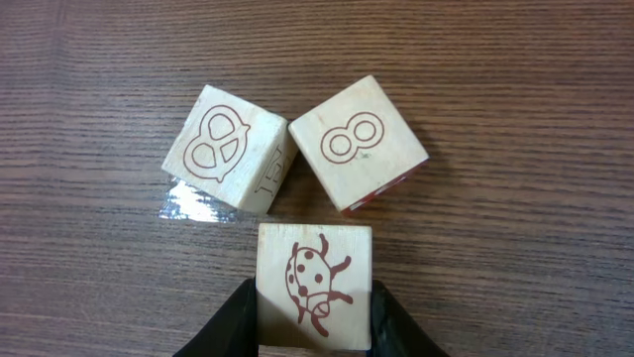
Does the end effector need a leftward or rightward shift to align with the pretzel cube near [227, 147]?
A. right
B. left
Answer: B
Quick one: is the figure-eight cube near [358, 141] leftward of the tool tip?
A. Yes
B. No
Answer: B
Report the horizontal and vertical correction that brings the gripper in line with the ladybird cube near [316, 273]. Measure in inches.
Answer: right 0.0 inches; up 0.6 inches
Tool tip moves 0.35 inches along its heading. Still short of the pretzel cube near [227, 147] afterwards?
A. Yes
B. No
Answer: A
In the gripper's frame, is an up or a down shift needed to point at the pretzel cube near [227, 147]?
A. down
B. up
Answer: B
